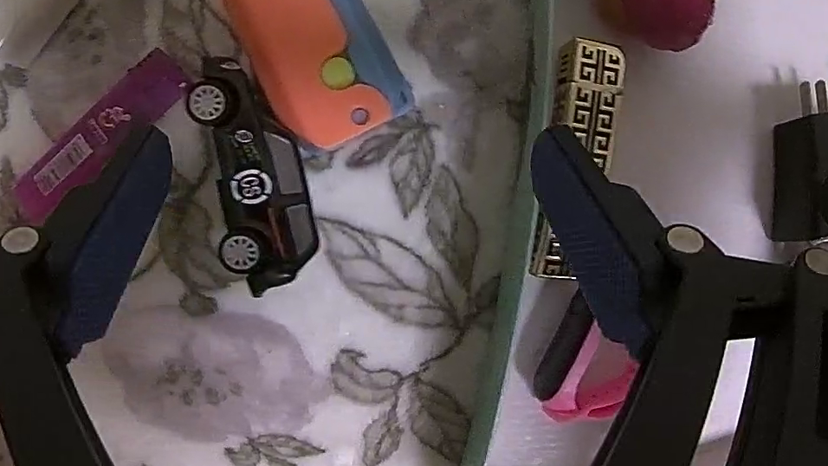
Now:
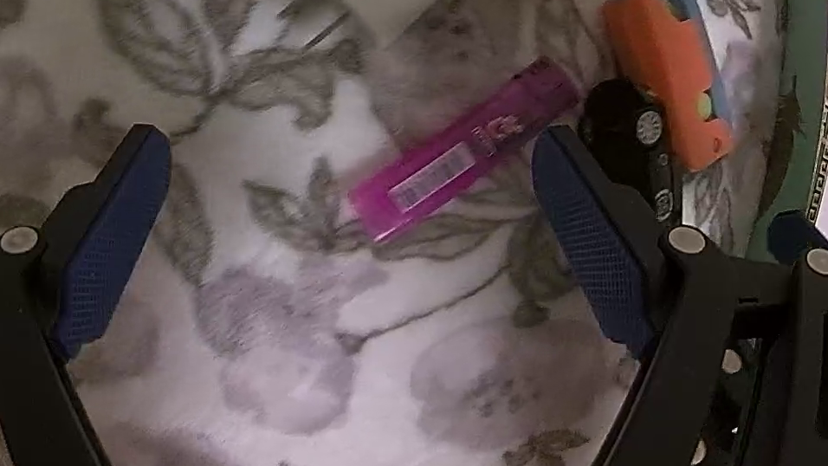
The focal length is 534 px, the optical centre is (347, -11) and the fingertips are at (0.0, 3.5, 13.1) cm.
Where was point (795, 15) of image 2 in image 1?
out of view
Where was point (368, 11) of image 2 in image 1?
out of view
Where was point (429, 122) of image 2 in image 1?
[70, 118]
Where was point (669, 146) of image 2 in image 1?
[279, 123]
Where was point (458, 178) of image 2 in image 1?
[81, 165]
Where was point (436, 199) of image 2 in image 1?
[66, 184]
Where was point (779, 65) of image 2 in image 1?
[524, 5]
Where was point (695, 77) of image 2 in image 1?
[315, 41]
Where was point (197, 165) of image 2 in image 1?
out of view
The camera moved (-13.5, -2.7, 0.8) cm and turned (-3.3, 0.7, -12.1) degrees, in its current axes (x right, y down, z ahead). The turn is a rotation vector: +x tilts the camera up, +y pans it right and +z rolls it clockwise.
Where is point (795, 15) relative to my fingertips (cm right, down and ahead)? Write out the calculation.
Same point in image 1: out of view, so can't triangulate
Depth by eye ≈ 18.0 cm
Right of the camera ≈ 20.5 cm
Down from the camera ≈ 1.2 cm
Offset = (right, down, depth) - fingertips = (20.5, 1.2, 18.0) - (0.0, 3.5, 13.1) = (20.5, -2.3, 4.9) cm
Between the fingers? no
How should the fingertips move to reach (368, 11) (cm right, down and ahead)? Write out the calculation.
Same point in image 1: out of view, so can't triangulate
Depth by eye ≈ 14.7 cm
Right of the camera = (x - centre x) × depth / focal length = (368 - 347) × 14.7 / 534 = 0.6 cm
Down from the camera = (y - centre y) × depth / focal length = (11 - (-11)) × 14.7 / 534 = 0.6 cm
Offset = (right, down, depth) - fingertips = (0.6, 0.6, 14.7) - (0.0, 3.5, 13.1) = (0.6, -2.9, 1.6) cm
Between the fingers? no
